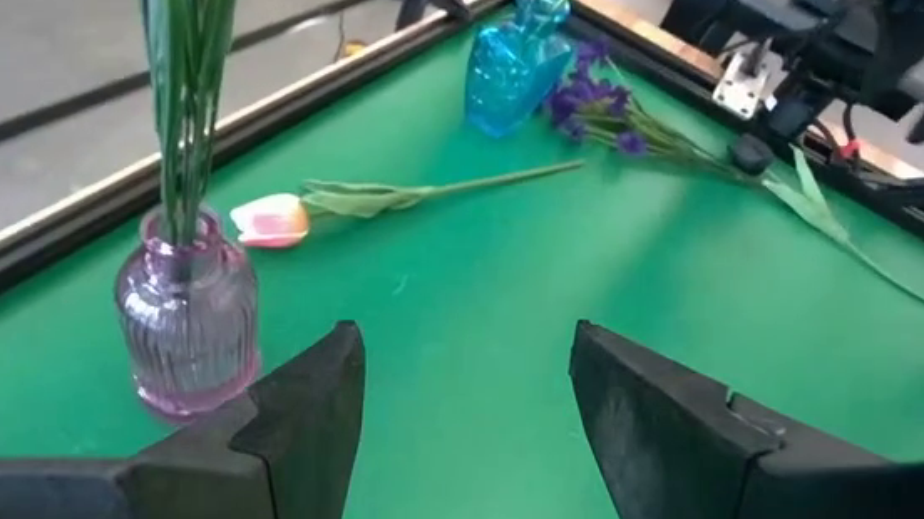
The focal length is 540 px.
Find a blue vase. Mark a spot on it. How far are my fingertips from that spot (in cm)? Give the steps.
Where the fingertips would meet: pixel (473, 346), depth ≈ 11.0 cm
Blue vase: pixel (521, 52), depth ≈ 44.7 cm
Ahead = object depth − fingertip depth = 44.7 − 11.0 = 33.7 cm
Right of the fingertips ≈ 7.1 cm
Down from the fingertips ≈ -18.3 cm
Straight-line distance = √(ahead² + right² + down²) = √(33.7² + 7.1² + (-18.3)²) = 39.0 cm
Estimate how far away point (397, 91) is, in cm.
52.2
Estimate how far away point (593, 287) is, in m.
0.42
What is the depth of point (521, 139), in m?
0.52
